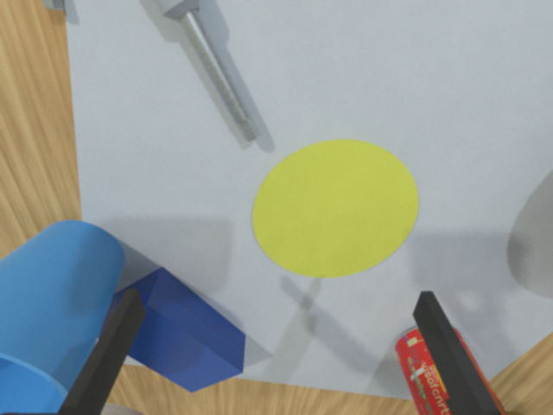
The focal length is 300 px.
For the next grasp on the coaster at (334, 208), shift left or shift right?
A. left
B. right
B. right
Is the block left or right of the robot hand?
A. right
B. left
B. left
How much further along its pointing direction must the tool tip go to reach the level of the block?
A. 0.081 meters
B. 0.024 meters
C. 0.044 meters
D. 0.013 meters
C. 0.044 meters
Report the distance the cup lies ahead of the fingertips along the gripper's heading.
0.011 meters
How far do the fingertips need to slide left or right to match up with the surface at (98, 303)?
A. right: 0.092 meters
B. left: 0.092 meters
B. left: 0.092 meters
